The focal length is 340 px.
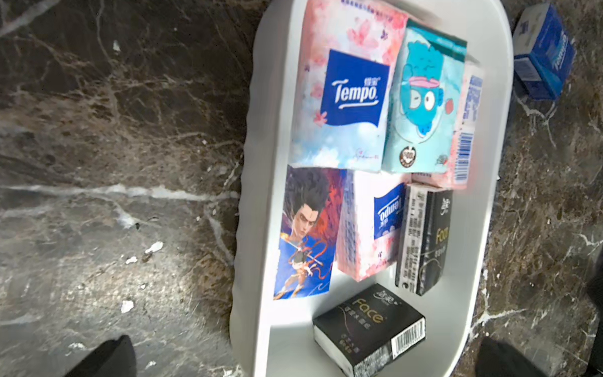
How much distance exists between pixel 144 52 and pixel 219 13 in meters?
0.041

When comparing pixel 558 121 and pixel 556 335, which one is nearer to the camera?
pixel 558 121

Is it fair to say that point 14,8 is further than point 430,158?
No

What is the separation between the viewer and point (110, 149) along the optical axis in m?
0.160

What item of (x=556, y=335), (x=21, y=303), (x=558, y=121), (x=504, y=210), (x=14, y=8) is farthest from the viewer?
(x=556, y=335)

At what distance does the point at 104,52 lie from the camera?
0.492ft

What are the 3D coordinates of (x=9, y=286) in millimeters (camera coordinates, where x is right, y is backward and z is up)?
(-124, -152, -39)

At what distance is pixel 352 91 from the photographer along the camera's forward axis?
0.145m

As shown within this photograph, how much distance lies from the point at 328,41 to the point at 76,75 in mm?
109

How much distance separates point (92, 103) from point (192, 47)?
0.169ft

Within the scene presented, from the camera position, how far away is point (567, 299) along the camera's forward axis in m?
0.508

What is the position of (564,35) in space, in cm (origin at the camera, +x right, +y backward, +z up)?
(24.9, -30.3, 13.6)

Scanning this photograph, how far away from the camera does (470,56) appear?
20.9 centimetres

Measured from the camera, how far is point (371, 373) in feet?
0.694

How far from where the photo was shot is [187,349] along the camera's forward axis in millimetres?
201

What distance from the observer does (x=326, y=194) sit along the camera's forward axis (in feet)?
0.613

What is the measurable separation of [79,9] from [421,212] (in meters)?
0.197

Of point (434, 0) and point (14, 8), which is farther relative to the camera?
point (434, 0)

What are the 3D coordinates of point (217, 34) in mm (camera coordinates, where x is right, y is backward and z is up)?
(-43, -172, 75)

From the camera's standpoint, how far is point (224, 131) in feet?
0.607

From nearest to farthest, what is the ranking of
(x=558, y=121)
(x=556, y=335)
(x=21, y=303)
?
(x=21, y=303) < (x=558, y=121) < (x=556, y=335)

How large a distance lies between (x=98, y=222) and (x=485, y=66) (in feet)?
0.760

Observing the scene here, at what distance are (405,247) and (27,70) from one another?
20.8cm
